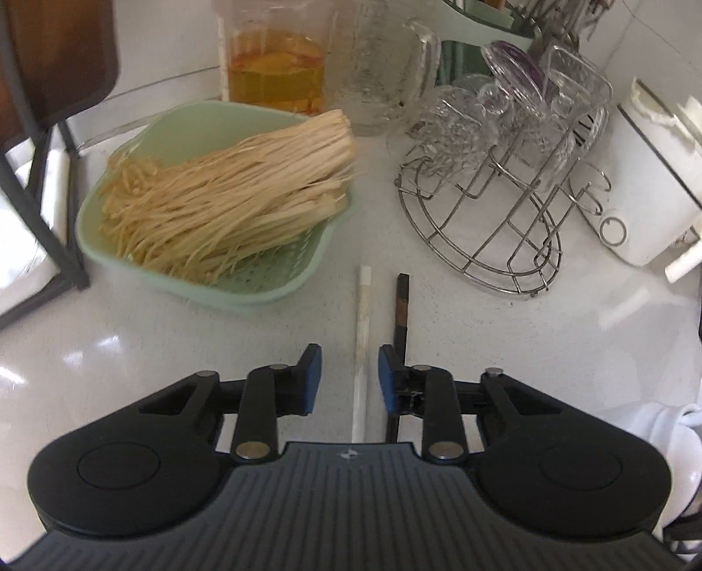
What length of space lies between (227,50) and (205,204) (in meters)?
0.139

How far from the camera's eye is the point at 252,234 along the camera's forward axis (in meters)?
0.151

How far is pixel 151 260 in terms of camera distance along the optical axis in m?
0.149

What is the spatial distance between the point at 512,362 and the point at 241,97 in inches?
11.00

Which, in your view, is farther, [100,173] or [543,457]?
[100,173]

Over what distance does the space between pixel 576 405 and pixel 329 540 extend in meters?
0.245

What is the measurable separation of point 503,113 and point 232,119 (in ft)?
0.589

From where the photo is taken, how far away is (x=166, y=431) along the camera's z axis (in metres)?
0.060

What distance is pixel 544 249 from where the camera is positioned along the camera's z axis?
26.8cm

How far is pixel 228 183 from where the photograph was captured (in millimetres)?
147

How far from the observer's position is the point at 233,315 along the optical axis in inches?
7.31

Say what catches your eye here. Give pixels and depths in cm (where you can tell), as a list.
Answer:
- white appliance (649,197)
- wire glass rack (504,197)
- dark chopstick (401,307): 20.8 cm
- pale counter (175,360): 16.5 cm
- white chopstick (362,342): 19.3 cm

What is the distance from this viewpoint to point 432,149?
21.1 centimetres

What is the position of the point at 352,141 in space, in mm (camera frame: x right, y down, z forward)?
(1, -63, 144)

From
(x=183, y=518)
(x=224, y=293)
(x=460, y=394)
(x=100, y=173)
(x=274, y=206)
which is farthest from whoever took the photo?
(x=100, y=173)

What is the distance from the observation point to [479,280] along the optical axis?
230 mm

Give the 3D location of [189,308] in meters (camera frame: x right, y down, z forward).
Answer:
(-0.097, 0.019, 0.182)

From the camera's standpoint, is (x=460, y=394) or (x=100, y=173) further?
(x=100, y=173)
